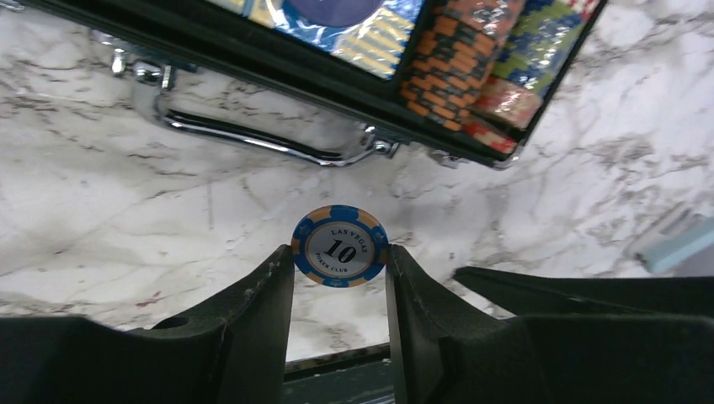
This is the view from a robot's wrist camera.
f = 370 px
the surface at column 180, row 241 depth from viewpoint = 8 inches
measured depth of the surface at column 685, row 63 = 12 inches
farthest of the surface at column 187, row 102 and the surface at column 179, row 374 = the surface at column 187, row 102
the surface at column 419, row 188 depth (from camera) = 10 inches
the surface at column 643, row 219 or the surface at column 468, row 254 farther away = the surface at column 643, row 219
